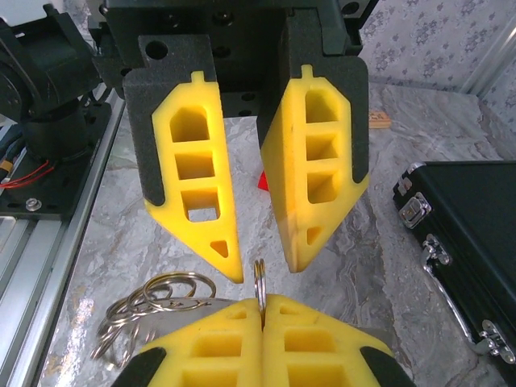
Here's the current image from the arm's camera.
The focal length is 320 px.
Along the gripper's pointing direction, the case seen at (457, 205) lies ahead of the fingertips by 224 millimeters.
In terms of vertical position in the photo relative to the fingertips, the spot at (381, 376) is further down.
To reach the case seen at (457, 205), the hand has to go right.
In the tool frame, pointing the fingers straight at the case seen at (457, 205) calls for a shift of 210 millimeters right and 81 millimeters down.
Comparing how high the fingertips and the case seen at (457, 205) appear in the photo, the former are lower.
